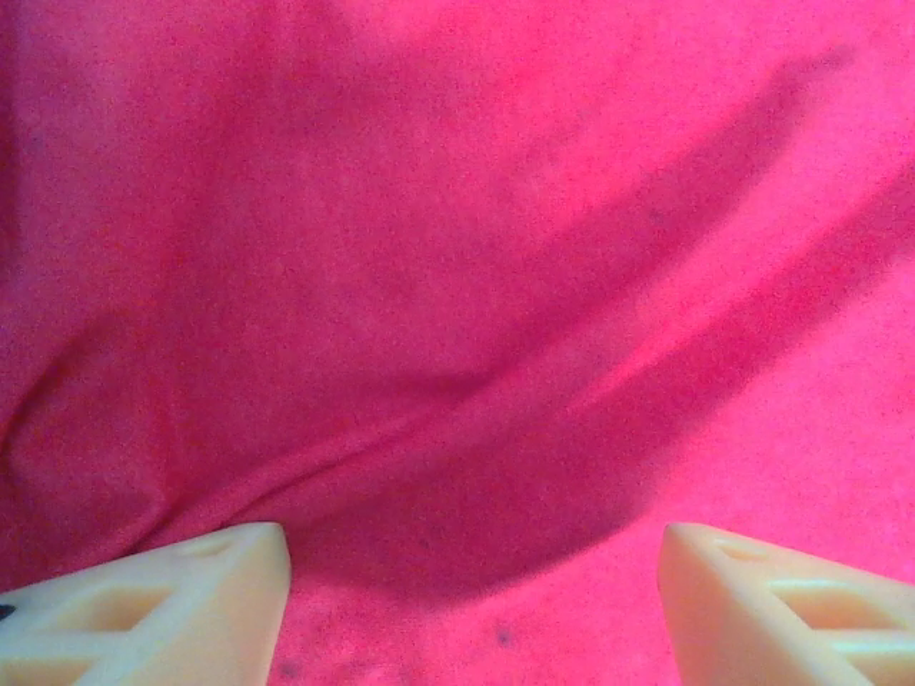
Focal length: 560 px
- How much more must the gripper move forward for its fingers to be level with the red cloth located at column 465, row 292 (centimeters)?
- 2.4 cm
